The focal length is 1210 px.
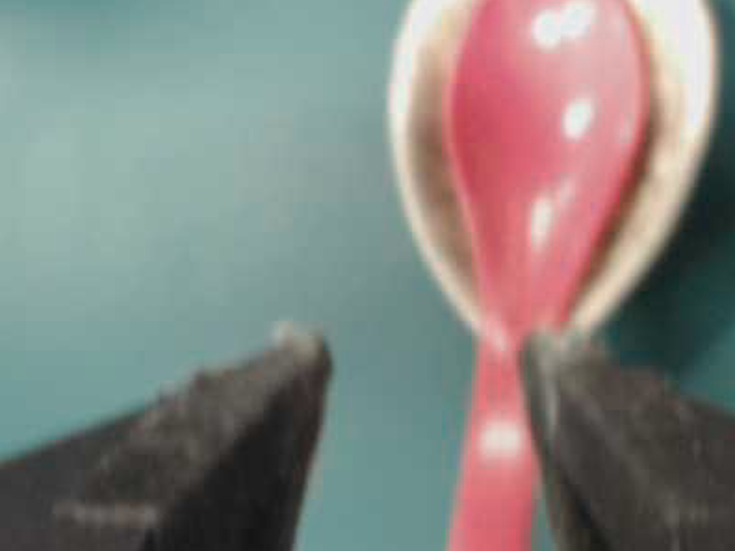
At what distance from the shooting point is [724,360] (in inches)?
9.67

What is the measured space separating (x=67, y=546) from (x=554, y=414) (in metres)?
0.072

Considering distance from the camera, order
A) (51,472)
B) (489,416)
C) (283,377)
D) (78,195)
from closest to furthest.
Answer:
1. (51,472)
2. (283,377)
3. (489,416)
4. (78,195)

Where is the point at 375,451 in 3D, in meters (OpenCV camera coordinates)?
(0.002, 0.039, 0.265)

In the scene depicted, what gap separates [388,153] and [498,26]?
45mm

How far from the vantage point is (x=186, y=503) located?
100 millimetres

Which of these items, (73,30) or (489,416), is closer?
(489,416)

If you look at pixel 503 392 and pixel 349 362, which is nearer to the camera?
pixel 503 392

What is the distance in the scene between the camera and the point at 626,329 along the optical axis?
254mm

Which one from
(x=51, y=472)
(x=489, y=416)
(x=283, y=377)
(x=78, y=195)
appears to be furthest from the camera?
(x=78, y=195)

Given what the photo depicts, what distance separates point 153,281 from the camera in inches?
11.54

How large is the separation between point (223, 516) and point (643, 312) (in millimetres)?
157

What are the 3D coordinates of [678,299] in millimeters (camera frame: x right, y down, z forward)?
(66, 5, 252)

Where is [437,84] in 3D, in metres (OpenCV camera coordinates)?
(0.015, -0.040, 0.252)

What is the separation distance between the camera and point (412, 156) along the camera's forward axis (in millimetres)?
249

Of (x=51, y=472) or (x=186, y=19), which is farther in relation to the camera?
(x=186, y=19)

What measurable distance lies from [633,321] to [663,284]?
10 millimetres

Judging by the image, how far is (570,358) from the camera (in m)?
0.139

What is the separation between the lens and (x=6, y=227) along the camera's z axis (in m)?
0.310

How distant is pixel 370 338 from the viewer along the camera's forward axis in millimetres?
272

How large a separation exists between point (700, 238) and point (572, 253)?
0.035m

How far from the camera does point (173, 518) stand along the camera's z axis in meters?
0.096

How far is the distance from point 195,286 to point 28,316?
1.78 inches
